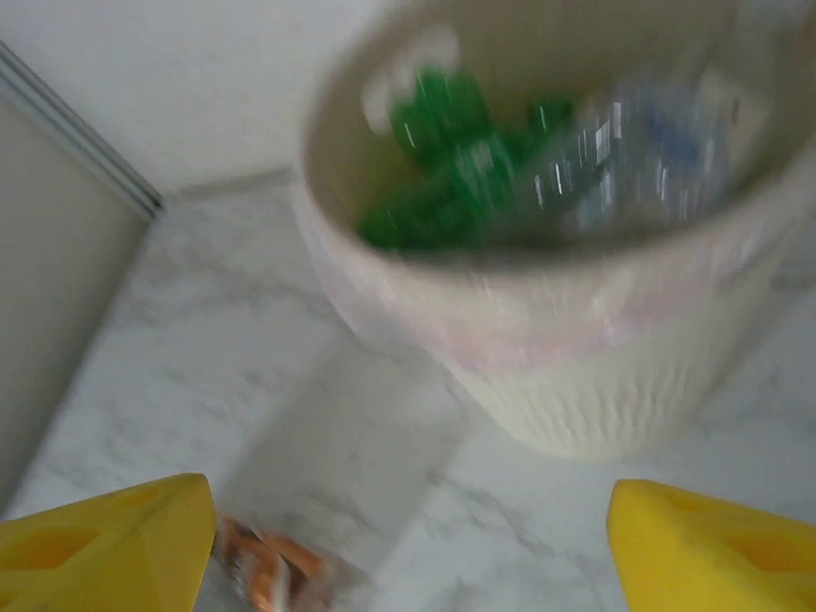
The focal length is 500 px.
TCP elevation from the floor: 35.5 centimetres
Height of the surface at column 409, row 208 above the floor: 24.9 centimetres
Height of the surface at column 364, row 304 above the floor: 28.1 centimetres
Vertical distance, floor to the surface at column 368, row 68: 28.5 centimetres
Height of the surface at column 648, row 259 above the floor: 29.5 centimetres
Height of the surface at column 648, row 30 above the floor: 23.5 centimetres
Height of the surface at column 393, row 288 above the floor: 29.1 centimetres
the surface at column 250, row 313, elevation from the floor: 0.0 centimetres
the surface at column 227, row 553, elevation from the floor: 4.9 centimetres
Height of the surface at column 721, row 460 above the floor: 0.0 centimetres
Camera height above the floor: 44.7 centimetres
